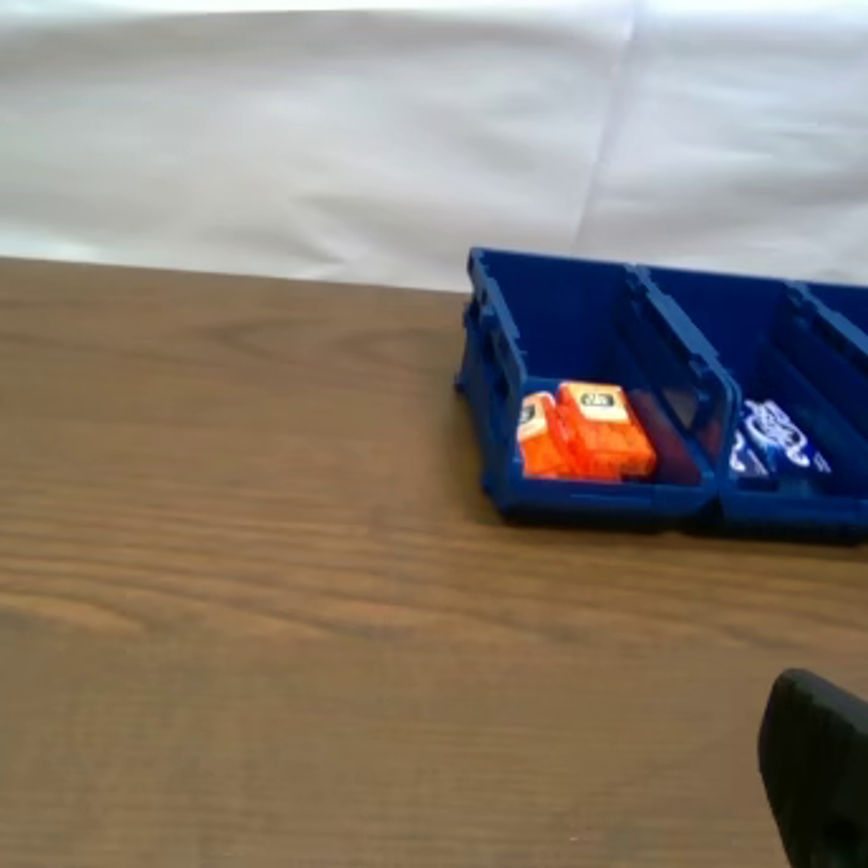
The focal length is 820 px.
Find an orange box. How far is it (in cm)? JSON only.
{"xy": [611, 450], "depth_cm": 39.7}
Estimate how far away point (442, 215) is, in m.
0.579
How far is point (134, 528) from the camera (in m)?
0.371
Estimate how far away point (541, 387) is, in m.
0.483
